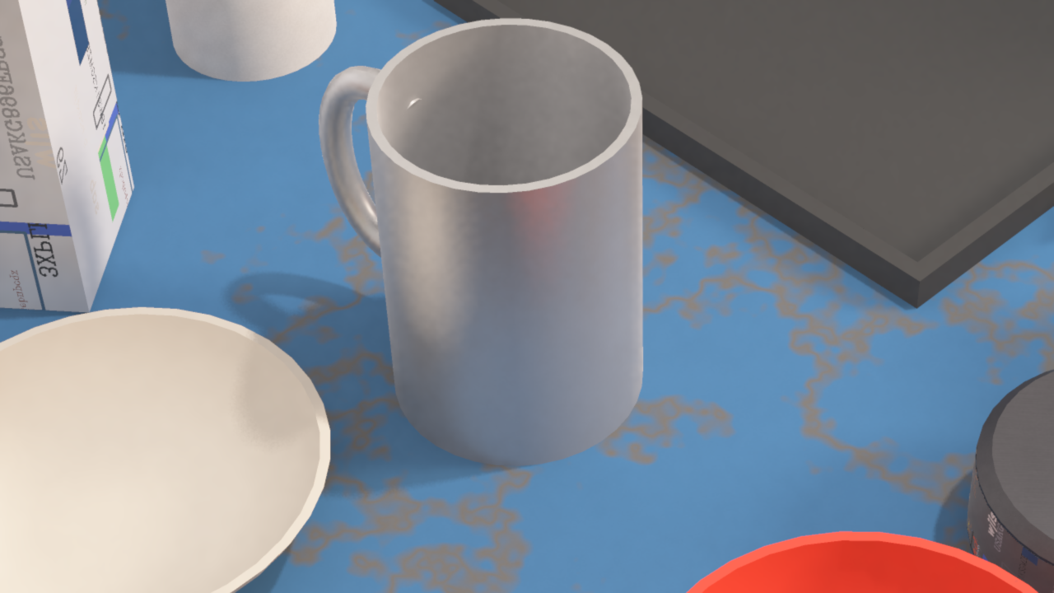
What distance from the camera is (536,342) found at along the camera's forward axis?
669 millimetres

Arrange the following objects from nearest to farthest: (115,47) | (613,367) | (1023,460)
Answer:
(1023,460) < (613,367) < (115,47)

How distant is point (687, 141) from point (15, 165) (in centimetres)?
22.4

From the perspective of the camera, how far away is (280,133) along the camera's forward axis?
820 mm

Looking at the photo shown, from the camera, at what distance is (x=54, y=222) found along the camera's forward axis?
2.399ft

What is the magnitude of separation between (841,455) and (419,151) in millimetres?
154

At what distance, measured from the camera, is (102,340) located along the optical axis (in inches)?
28.37

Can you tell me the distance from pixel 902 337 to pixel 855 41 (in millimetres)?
147

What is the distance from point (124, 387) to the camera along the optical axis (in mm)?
720

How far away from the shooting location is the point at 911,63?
83.2 cm

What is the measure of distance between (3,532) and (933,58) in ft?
1.194

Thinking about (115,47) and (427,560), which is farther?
(115,47)

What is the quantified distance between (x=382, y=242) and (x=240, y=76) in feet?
0.609

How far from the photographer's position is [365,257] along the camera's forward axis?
773mm

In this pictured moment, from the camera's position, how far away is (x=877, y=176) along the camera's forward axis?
0.788m

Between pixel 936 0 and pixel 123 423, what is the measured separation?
1.112ft

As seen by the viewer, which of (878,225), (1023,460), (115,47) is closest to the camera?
(1023,460)

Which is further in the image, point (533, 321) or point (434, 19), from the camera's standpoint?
point (434, 19)

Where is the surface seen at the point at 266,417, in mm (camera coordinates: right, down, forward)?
(-78, 36, 704)

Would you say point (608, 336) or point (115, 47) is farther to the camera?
point (115, 47)

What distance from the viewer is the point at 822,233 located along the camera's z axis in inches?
30.07

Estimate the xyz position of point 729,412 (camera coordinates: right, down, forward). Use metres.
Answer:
(0.061, 0.035, 0.716)

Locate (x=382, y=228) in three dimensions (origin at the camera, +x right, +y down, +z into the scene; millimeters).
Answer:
(-41, -19, 671)
